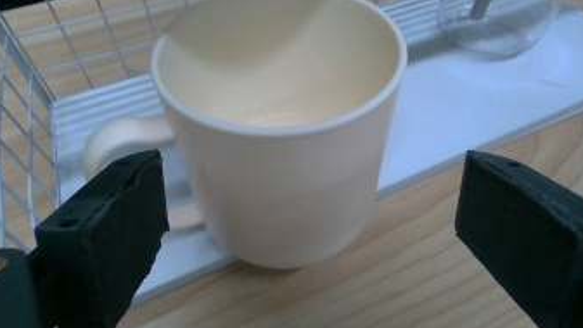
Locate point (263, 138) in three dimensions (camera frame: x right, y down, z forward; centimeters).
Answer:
(-0.7, -0.7, 9.8)

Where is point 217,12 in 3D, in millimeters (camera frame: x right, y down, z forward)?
(-29, -59, 142)

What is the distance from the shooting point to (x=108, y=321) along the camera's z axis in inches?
2.80

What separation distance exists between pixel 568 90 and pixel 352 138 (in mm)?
212

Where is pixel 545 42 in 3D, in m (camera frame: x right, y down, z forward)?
(0.183, -0.088, 0.273)

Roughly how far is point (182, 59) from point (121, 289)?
8.9 centimetres

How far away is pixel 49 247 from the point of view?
6.4 centimetres

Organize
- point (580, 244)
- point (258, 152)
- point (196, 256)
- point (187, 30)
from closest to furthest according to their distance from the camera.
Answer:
point (580, 244)
point (258, 152)
point (187, 30)
point (196, 256)

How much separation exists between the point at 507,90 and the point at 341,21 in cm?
15.3

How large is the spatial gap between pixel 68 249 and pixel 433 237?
177mm

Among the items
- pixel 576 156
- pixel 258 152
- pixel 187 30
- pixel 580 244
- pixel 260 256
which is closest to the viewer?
pixel 580 244

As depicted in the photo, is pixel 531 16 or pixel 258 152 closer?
pixel 258 152

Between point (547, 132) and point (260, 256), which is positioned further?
point (547, 132)

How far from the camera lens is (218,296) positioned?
0.587ft

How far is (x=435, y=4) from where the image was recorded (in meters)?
0.306

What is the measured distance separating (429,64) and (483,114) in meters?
0.052

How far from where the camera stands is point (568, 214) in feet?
0.228

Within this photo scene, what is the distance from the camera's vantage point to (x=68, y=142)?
219mm

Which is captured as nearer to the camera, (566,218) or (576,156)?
(566,218)

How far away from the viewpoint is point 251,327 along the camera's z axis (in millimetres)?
171

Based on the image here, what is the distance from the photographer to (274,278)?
18.4cm

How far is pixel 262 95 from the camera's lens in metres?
0.175
